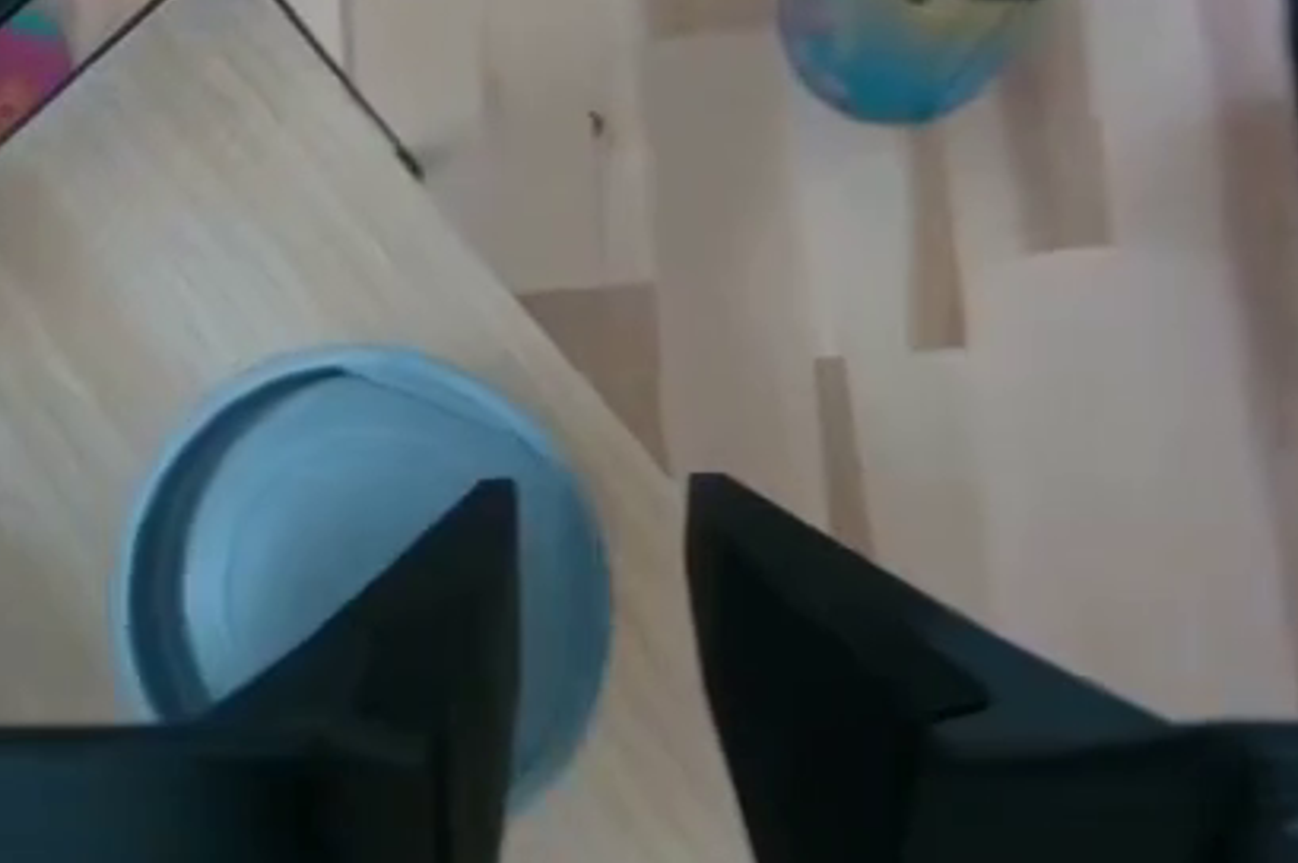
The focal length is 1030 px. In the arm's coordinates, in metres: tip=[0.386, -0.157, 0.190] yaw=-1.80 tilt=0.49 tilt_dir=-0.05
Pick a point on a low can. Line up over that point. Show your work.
Low can: at (303, 553)
Where the gripper would land: (603, 509)
Gap right in the picture ≈ -0.039 m
Gap up in the picture ≈ -0.005 m
Picture right, in the arm's axes = (cos(yaw), sin(yaw)) = (cos(-1.80), sin(-1.80)) = (-0.227, -0.974)
Picture up, in the arm's axes = (-sin(yaw), cos(yaw)) = (0.974, -0.227)
Move = gap right × picture right + gap up × picture up = -0.039 × (-0.227, -0.974) + (-0.005) × (0.974, -0.227) = (0.004, 0.039) m
Goal = tip + move = (0.386, -0.157) + (0.004, 0.039) = (0.390, -0.118) m
Length of the move = √(0.004² + 0.039²) = 0.039 m
Already lined up (within 0.02 m)? 0.039 ≥ 0.02, so no
